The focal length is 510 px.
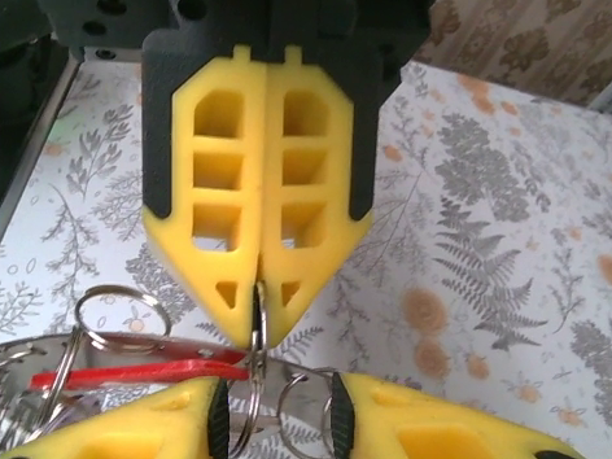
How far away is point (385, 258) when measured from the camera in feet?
1.43

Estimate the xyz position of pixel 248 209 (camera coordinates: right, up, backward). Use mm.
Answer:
(-12, 4, -107)

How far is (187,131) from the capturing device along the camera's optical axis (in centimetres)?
10.2

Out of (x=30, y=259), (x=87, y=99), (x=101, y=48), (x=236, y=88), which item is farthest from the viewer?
(x=87, y=99)

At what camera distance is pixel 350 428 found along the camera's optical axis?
8.3 centimetres

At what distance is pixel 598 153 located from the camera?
649mm

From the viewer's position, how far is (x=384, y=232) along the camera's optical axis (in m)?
0.45

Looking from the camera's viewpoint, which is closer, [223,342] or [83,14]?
[83,14]

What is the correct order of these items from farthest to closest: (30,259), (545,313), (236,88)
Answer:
1. (545,313)
2. (30,259)
3. (236,88)

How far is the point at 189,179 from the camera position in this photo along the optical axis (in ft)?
0.34

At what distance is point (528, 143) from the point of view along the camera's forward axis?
2.008ft

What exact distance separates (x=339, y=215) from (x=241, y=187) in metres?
0.02

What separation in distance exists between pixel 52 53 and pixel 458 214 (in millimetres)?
405

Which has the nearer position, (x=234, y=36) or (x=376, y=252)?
(x=234, y=36)

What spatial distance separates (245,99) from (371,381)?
60 millimetres

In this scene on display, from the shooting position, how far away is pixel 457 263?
46.0 centimetres

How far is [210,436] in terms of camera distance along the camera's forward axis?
0.264ft

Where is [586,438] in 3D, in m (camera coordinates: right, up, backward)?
(0.210, -0.157, -0.397)

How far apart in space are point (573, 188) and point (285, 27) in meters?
0.57

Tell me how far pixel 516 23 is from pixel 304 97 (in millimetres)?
694

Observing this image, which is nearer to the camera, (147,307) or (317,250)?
(317,250)

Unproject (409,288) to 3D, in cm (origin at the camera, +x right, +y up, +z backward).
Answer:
(8.4, -4.8, -42.6)

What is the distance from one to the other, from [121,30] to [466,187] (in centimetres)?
45.4
